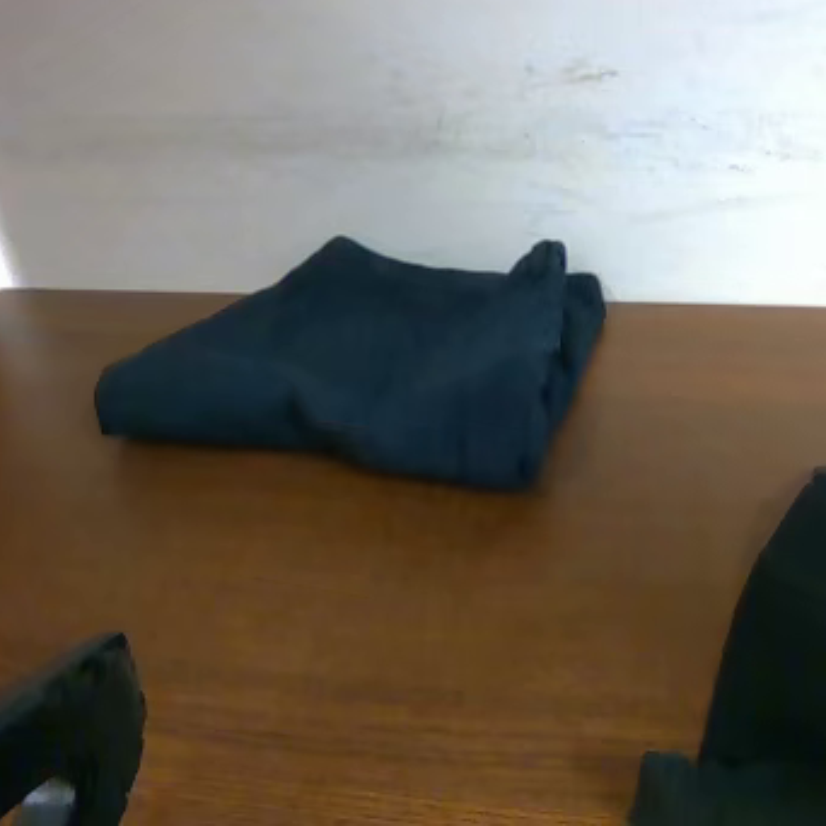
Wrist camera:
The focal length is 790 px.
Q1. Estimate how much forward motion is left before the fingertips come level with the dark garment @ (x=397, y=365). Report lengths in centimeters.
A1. Looks like 36.2 cm.

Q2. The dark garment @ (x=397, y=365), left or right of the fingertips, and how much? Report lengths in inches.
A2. It comes to 3.1 in left.

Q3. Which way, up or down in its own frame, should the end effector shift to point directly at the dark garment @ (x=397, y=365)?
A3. Shift down.

